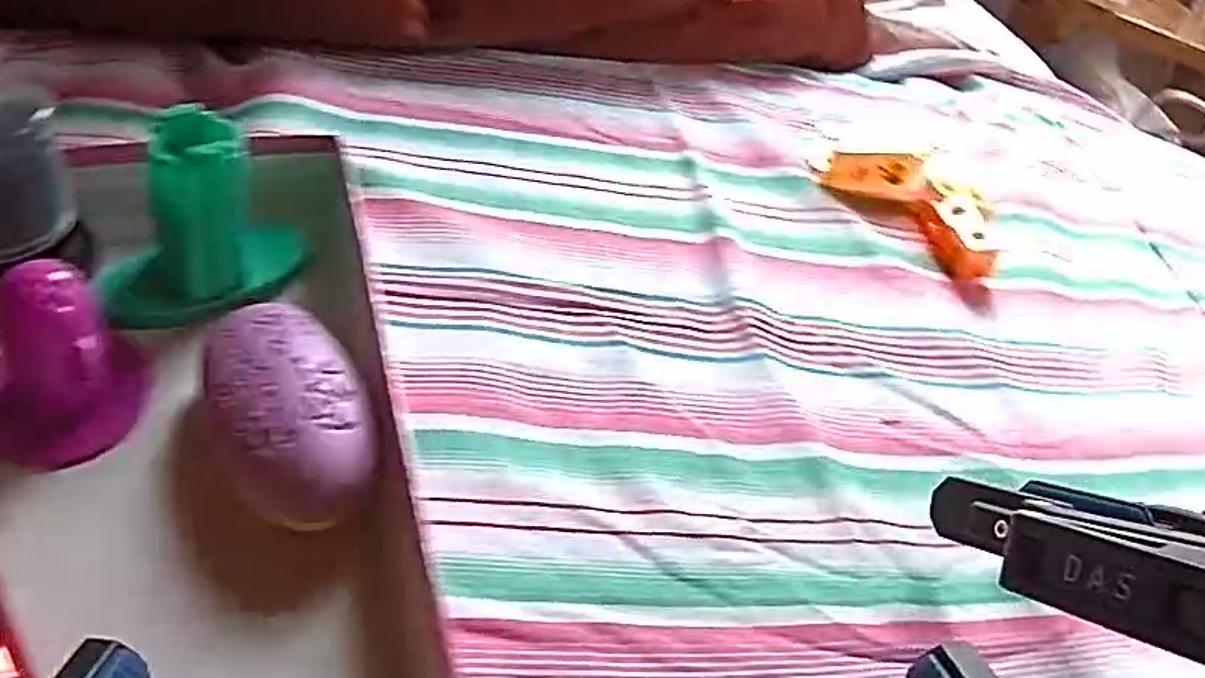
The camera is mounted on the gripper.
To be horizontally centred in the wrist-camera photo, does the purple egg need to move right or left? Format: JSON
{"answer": "right"}
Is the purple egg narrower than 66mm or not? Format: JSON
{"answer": true}
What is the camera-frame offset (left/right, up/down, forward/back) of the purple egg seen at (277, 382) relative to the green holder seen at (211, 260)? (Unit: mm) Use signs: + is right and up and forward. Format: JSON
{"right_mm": 34, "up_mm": -38, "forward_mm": -42}
